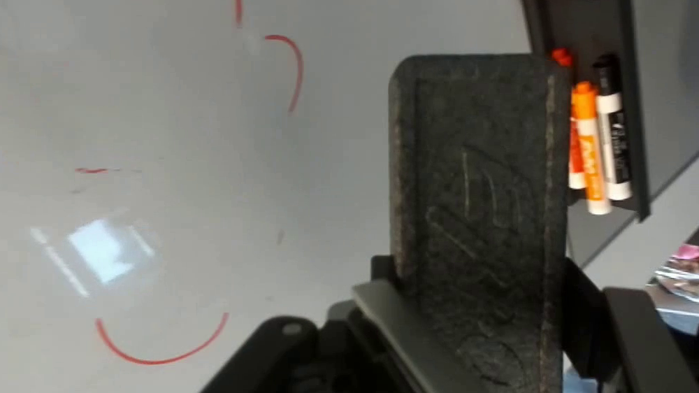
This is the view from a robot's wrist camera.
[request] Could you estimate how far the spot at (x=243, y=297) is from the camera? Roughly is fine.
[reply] 33 cm.
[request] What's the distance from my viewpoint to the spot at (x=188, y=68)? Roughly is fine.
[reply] 28 cm.
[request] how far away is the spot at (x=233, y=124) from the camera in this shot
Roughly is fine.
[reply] 30 cm.
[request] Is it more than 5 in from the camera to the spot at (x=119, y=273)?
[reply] Yes.
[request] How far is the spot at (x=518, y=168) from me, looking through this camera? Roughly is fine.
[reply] 13 cm.
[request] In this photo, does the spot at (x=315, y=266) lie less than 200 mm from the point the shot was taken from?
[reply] No.
